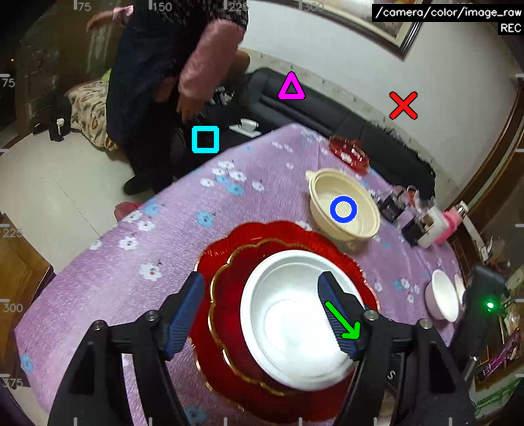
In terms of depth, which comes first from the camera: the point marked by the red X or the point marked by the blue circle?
The point marked by the blue circle.

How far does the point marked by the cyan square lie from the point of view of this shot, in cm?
107.2 cm.

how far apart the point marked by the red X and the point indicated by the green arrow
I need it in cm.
186.3 cm.

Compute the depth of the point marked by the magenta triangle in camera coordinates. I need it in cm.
127.2 cm.

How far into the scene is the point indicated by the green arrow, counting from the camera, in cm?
6.5 cm.

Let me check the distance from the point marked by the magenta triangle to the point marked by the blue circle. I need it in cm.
136.0 cm.

